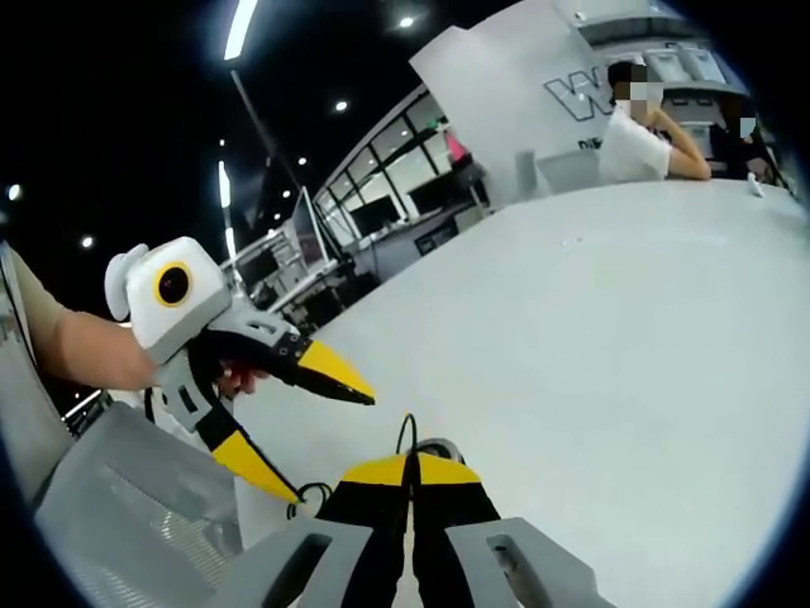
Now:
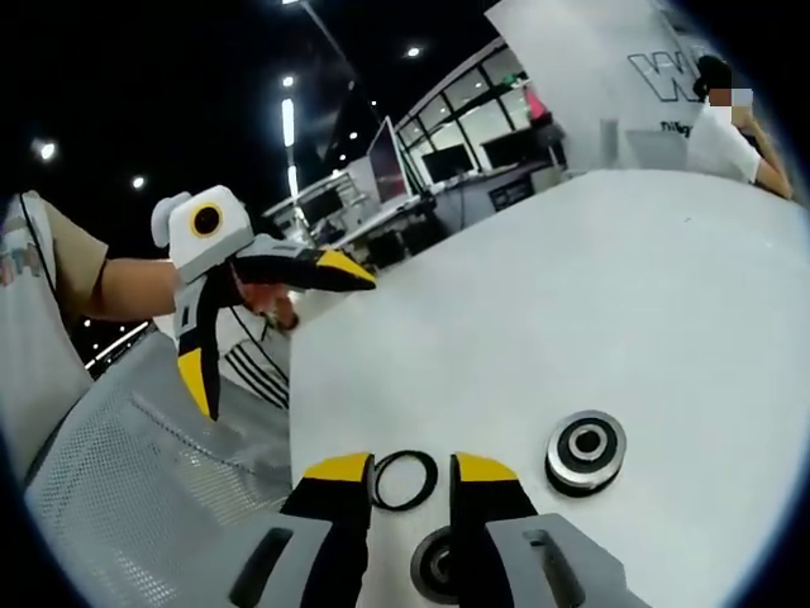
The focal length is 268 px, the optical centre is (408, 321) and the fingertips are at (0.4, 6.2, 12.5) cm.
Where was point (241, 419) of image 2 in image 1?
[203, 482]
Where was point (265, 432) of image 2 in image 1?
[228, 491]
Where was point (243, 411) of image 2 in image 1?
[207, 474]
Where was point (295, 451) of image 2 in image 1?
[241, 510]
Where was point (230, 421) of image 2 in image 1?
[192, 484]
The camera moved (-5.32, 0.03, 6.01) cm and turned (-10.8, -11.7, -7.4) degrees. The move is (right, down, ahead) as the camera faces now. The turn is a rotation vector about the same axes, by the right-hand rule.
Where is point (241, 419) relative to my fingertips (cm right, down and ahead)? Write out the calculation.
Same point in image 1: (203, 482)
Lens distortion: too large to triangulate
Depth by eye ~ 22.9 cm
Right of the camera ~ -17.6 cm
Down from the camera ~ 10.4 cm
From the fingertips = (right, down, depth) - fingertips = (-17.6, 10.4, 22.9) - (0.4, 6.2, 12.5) = (-18.0, 4.2, 10.4) cm
Between the fingers? no
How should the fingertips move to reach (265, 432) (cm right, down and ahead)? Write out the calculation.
Same point in image 1: (228, 491)
Lens distortion: too large to triangulate
Depth by eye ~ 24.1 cm
Right of the camera ~ -15.4 cm
Down from the camera ~ 11.9 cm
From the fingertips = (right, down, depth) - fingertips = (-15.4, 11.9, 24.1) - (0.4, 6.2, 12.5) = (-15.8, 5.7, 11.6) cm
Between the fingers? no
